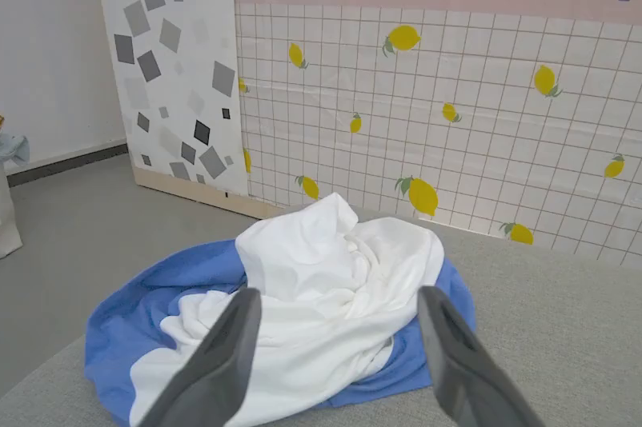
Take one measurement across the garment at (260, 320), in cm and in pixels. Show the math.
True span ≈ 30.1 cm
Endpoints: (84, 366), (456, 270)
Apparent span = sqrt((456 - 84)^2 + (366 - 270)^2) = 384 px
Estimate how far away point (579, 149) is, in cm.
80.1
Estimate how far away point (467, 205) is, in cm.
96.3
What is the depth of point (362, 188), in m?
1.07
